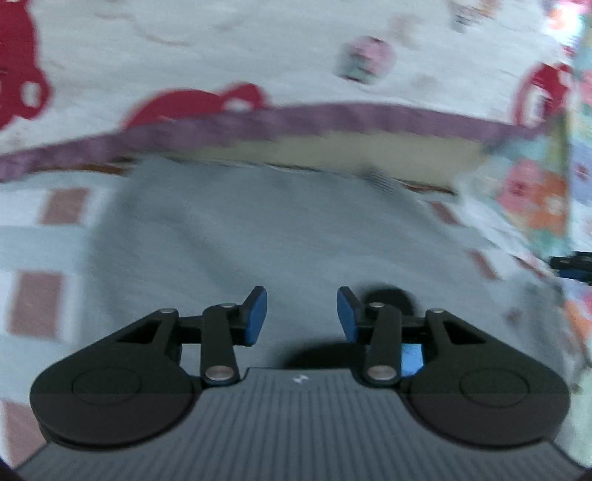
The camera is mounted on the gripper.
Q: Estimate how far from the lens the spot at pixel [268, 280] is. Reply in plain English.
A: Estimated at 24.6 cm.
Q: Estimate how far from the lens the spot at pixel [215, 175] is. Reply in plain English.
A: Estimated at 35.3 cm.
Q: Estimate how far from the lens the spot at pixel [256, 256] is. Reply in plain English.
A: Estimated at 26.5 cm.
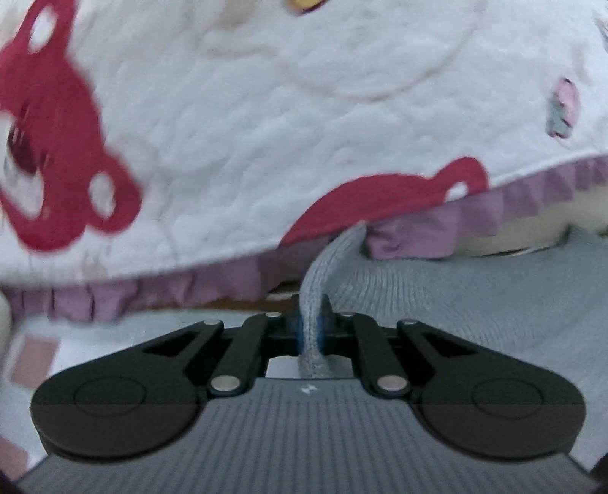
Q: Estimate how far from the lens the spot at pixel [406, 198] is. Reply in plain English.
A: Estimated at 22.7 cm.
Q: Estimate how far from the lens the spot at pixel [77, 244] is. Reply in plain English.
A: Estimated at 20.0 cm.
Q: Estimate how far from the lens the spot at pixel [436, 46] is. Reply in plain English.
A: Estimated at 16.0 cm.
